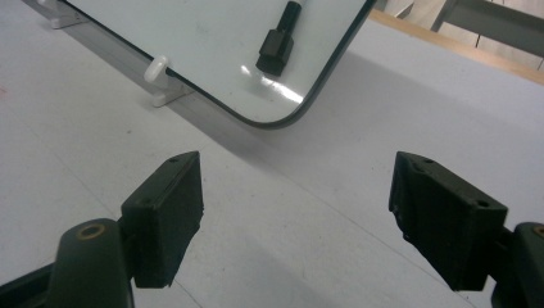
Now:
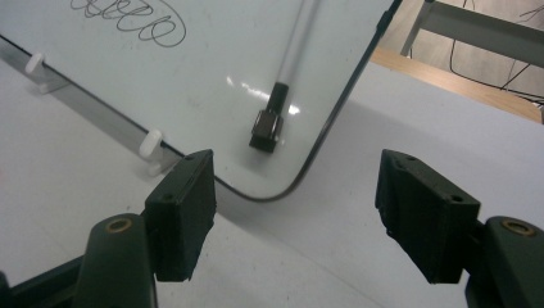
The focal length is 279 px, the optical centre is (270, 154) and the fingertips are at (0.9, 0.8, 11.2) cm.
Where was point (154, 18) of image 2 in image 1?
out of view
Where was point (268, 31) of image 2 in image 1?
out of view
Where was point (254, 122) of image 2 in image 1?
[263, 42]
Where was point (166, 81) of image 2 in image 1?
[175, 9]
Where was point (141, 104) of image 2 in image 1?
[149, 32]
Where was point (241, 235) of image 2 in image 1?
[241, 165]
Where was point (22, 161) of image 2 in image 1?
[28, 83]
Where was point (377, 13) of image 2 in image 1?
out of view
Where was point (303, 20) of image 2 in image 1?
out of view
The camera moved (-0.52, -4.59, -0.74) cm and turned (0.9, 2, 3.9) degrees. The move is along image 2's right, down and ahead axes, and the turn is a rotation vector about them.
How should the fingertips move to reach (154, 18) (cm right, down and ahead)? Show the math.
In image 1: out of view, so can't triangulate
Depth by eye ≈ 23.4 cm
Right of the camera = (x - centre x) × depth / focal length = (154 - 270) × 23.4 / 279 = -9.7 cm
Down from the camera = (y - centre y) × depth / focal length = (18 - 154) × 23.4 / 279 = -11.4 cm
From the fingertips = (right, down, depth) - fingertips = (-9.7, -11.4, 23.4) - (0.9, 0.8, 11.2) = (-10.6, -12.2, 12.2) cm
Between the fingers? no
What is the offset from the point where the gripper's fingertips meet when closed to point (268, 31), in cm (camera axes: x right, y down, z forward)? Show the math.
In image 1: out of view, so can't triangulate
Depth by eye ≈ 19.9 cm
Right of the camera = (x - centre x) × depth / focal length = (268 - 270) × 19.9 / 279 = -0.1 cm
Down from the camera = (y - centre y) × depth / focal length = (31 - 154) × 19.9 / 279 = -8.8 cm
From the fingertips = (right, down, depth) - fingertips = (-0.1, -8.8, 19.9) - (0.9, 0.8, 11.2) = (-1.0, -9.6, 8.7) cm
Between the fingers? no
